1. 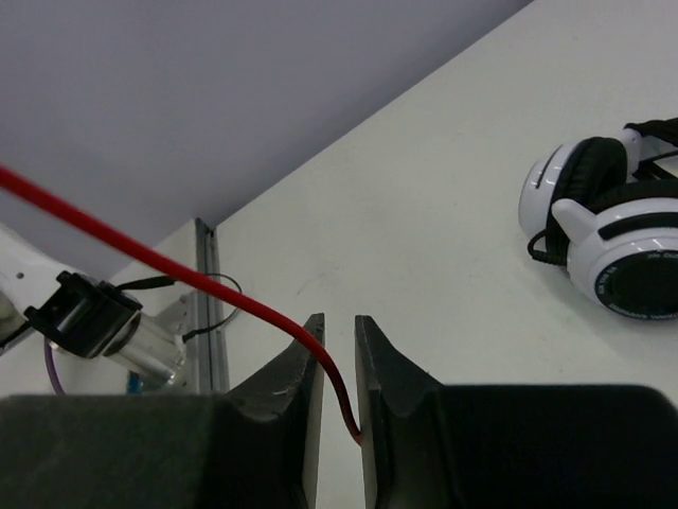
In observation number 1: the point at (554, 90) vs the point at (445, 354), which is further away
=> point at (554, 90)
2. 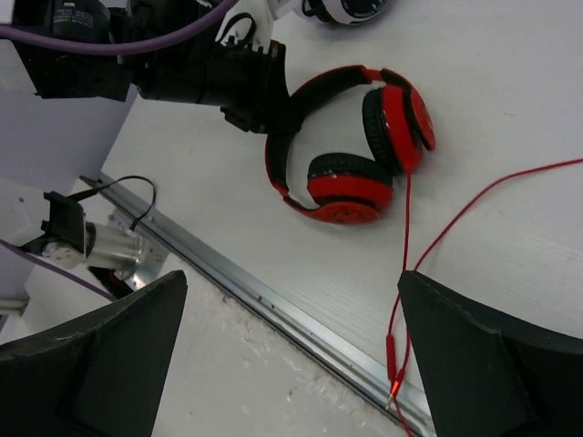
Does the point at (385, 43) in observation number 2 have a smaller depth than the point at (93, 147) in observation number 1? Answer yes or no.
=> yes
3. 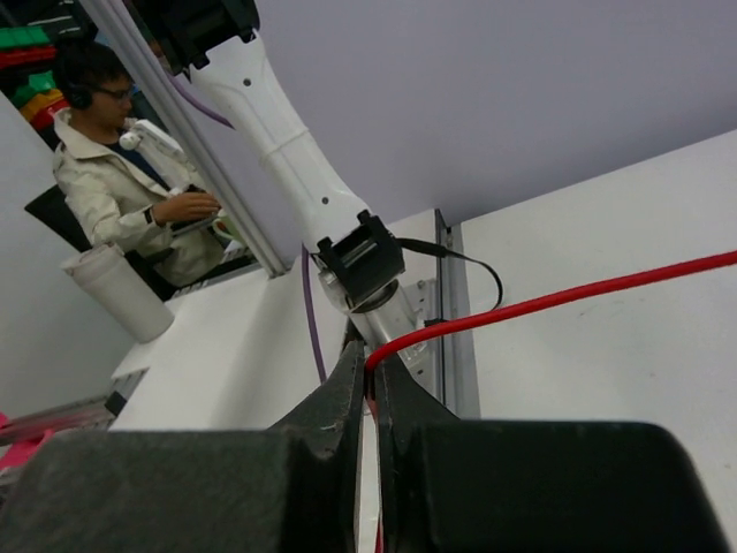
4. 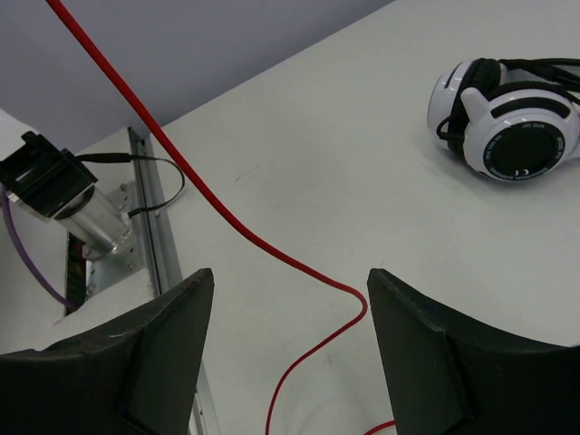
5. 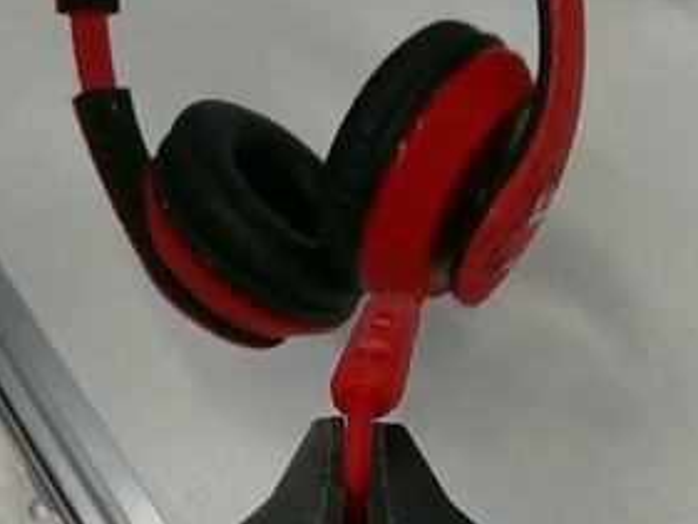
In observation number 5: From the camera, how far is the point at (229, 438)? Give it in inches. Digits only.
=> 17.3
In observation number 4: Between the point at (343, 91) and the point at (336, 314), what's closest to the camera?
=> point at (336, 314)
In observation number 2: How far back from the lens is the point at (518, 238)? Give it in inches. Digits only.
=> 12.2
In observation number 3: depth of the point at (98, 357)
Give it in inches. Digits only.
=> 82.4
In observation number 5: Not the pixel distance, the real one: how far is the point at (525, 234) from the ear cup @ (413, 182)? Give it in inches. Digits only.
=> 1.7
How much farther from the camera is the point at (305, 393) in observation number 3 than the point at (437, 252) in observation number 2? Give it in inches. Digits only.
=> 7.6
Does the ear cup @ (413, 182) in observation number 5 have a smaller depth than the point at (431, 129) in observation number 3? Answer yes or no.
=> yes
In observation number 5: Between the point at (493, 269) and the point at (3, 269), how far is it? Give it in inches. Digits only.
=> 12.3
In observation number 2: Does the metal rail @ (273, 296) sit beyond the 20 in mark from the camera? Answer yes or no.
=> no
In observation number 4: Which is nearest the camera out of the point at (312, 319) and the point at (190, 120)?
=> point at (312, 319)
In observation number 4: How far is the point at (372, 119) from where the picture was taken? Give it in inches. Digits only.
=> 20.1
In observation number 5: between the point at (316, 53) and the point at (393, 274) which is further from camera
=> point at (316, 53)
